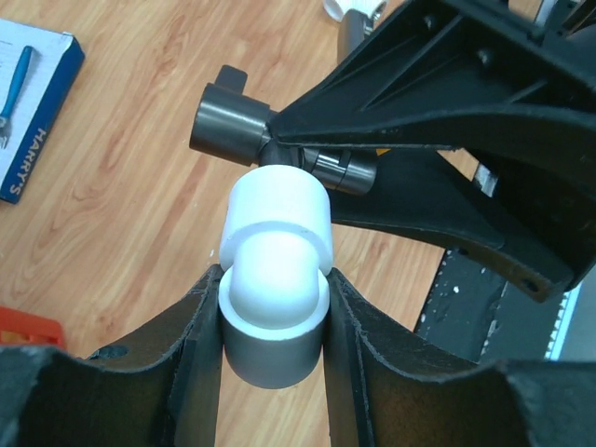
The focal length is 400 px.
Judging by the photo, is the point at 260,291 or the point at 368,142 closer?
the point at 260,291

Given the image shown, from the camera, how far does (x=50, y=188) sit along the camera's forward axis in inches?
16.35

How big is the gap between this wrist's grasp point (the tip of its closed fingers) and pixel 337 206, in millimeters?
58

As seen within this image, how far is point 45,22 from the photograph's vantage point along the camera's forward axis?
465 mm

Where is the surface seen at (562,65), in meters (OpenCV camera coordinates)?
(0.075, -0.045, 0.118)

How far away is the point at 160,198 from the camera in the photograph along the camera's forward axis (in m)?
0.416

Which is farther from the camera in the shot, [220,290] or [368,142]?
[368,142]

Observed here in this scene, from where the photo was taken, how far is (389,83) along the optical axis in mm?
149

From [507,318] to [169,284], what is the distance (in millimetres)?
329

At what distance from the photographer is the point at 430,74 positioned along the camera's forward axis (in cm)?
15.1

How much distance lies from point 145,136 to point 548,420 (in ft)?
1.492

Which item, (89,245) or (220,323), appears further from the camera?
(89,245)

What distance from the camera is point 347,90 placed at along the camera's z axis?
160 millimetres

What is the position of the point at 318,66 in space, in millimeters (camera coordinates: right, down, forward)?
(23, -178, 458)

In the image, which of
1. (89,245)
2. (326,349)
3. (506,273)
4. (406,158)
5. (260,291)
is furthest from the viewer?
(89,245)

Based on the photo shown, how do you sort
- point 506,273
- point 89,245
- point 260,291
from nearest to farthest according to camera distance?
point 260,291
point 506,273
point 89,245

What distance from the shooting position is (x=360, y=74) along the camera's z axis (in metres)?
0.163

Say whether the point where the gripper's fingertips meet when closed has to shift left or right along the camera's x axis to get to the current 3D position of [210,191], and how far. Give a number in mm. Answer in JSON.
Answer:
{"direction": "left", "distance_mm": 83}

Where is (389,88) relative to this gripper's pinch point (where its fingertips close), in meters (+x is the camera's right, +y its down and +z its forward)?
(0.042, -0.068, 0.000)

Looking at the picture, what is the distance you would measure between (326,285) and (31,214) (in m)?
0.408

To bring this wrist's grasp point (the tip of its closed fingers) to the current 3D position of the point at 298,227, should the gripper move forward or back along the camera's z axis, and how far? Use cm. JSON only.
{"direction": "back", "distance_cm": 3.3}

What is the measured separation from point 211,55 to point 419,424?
1.557 feet

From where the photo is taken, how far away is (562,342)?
38.8cm

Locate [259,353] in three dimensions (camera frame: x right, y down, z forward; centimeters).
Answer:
(-1.1, 3.7, 11.4)

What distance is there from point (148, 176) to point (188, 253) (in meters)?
0.096

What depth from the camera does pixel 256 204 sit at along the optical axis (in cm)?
11.9

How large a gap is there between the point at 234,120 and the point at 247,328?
0.087 metres
